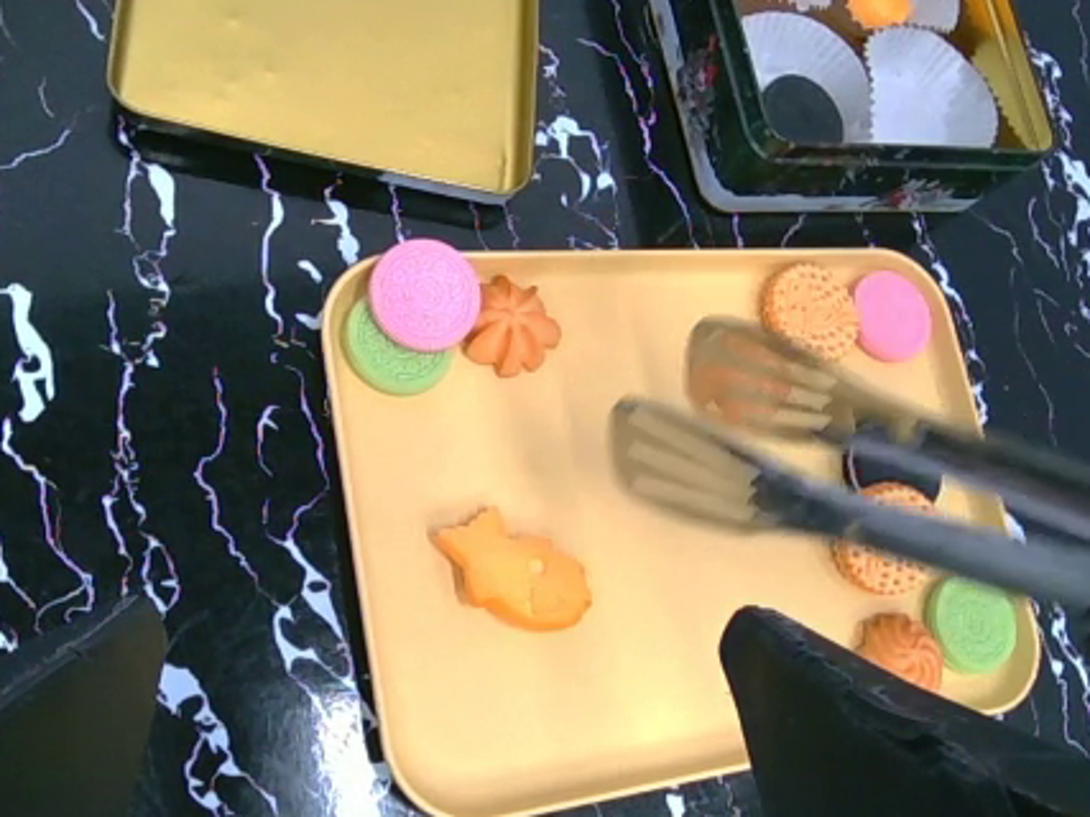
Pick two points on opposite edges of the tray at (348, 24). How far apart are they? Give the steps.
Actual span: about 18.5 cm
Edge pixels: (111, 42), (537, 42)
Span in the image = 537 - 111 = 426 px
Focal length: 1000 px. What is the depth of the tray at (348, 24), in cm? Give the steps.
Depth = focal length * actual span / span in the image = 1000 * 18.5 / 426 = 43.4 cm
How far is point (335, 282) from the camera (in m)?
0.400
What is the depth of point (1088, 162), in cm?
55.7
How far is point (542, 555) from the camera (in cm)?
38.0
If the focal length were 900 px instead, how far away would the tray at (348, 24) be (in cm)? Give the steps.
Depth = focal length * actual span / span in the image = 900 * 18.5 / 426 = 39.1 cm
